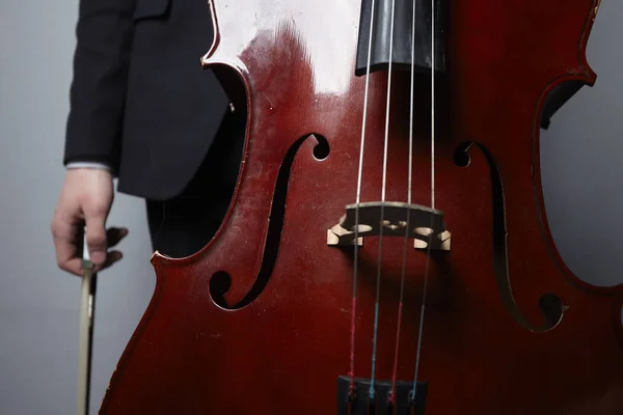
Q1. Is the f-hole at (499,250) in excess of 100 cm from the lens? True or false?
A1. False.

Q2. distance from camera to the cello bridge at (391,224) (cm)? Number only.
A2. 64.6

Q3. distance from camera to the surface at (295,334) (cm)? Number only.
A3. 65.0

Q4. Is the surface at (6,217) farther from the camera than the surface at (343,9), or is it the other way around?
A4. surface at (6,217)

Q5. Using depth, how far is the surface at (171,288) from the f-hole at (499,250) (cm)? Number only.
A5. 25.0

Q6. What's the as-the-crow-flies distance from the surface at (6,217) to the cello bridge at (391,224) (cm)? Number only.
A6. 53.7

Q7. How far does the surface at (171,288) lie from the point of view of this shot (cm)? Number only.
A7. 66.4

